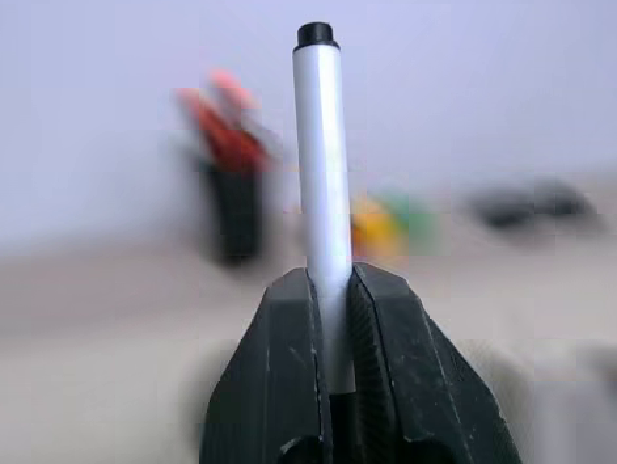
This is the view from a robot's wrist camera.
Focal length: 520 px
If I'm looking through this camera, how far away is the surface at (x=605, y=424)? 33.4cm
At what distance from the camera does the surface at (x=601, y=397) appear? 35.3cm
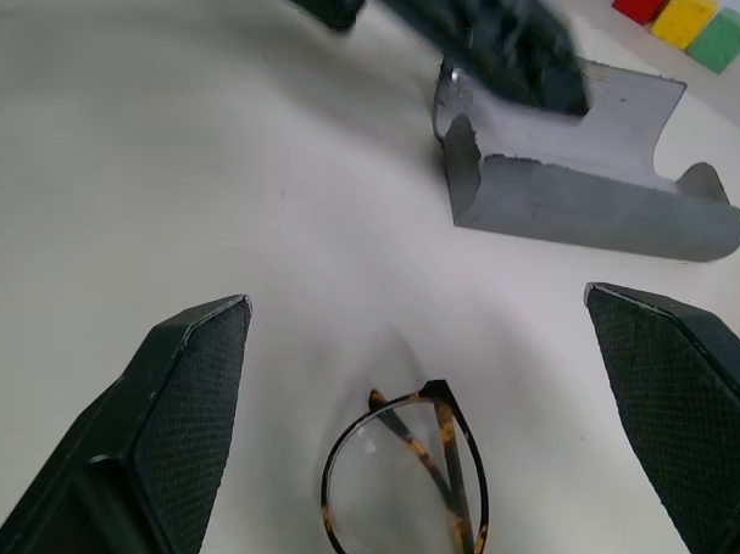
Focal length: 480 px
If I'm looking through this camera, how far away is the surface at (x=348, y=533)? 13.4cm
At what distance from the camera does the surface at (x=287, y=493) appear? 13.6cm
